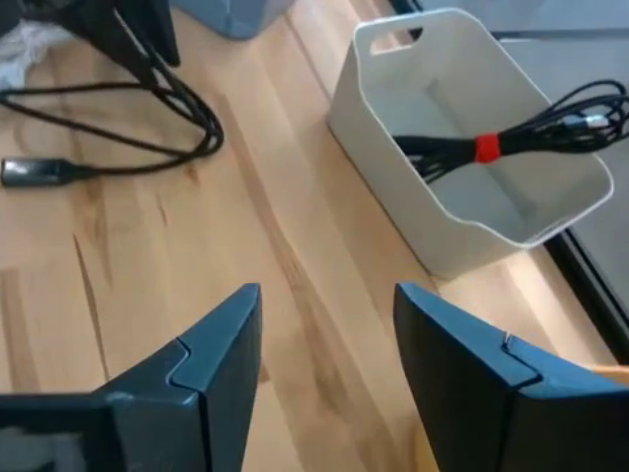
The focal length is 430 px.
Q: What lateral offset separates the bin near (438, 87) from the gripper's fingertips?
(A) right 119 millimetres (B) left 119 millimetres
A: (A) right 119 millimetres
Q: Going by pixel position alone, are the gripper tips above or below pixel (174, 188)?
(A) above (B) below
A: (B) below
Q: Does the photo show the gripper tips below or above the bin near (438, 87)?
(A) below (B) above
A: (A) below
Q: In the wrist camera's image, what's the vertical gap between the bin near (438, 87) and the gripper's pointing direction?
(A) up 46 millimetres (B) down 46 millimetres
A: (A) up 46 millimetres
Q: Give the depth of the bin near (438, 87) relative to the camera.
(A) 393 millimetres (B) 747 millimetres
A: (A) 393 millimetres
